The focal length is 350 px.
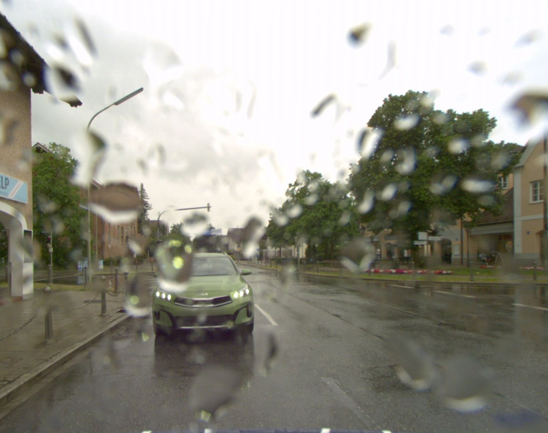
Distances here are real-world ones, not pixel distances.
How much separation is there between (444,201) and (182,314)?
23.9 meters

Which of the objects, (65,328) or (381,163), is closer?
(65,328)

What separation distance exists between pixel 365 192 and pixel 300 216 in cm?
2381

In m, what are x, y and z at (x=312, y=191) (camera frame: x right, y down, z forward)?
(4.79, -3.29, 51.81)

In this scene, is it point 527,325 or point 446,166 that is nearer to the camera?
point 446,166

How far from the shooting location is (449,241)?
41837 millimetres

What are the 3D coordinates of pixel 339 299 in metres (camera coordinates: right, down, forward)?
(2.01, 2.77, 11.76)

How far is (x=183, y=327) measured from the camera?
5.46 metres

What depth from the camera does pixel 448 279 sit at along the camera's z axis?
20.7 m

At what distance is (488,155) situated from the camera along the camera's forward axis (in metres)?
24.8

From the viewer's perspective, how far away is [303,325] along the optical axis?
25.1 ft

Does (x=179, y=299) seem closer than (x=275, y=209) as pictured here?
Yes

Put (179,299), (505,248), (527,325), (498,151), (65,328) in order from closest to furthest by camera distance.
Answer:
(179,299)
(65,328)
(498,151)
(527,325)
(505,248)

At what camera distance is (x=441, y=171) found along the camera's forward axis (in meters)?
25.7

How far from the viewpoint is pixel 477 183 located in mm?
26486

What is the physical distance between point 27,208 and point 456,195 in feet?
84.2

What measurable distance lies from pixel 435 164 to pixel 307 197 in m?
31.1

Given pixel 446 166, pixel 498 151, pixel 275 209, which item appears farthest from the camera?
pixel 275 209

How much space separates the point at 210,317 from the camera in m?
5.33

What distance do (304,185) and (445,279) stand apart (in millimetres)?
40096

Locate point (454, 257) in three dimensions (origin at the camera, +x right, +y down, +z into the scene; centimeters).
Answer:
(1696, 430, 3781)

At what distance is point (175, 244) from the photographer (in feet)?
172

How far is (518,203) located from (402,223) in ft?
35.9
